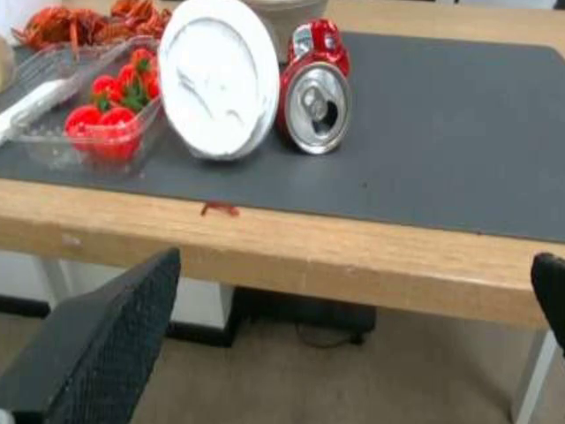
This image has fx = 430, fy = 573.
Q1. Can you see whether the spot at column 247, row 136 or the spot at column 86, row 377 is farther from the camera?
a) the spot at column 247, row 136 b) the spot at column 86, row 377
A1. a)

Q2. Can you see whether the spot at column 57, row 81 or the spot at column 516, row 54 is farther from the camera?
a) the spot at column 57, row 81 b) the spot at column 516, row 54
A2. b)

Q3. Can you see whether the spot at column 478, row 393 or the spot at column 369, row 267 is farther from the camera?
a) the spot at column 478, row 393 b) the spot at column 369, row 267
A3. a)

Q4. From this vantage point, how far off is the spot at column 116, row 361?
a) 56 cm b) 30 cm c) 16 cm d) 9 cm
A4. d)

